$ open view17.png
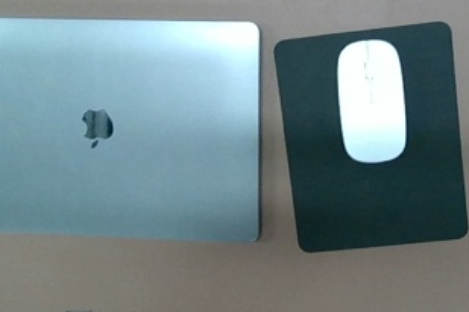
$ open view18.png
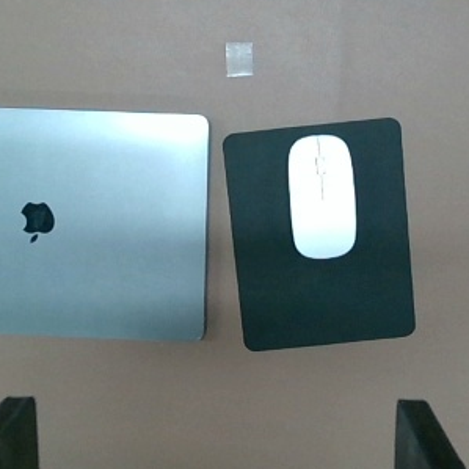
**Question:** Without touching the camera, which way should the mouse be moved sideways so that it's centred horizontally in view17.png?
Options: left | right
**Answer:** left

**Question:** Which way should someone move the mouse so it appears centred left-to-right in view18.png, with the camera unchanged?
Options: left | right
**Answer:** left

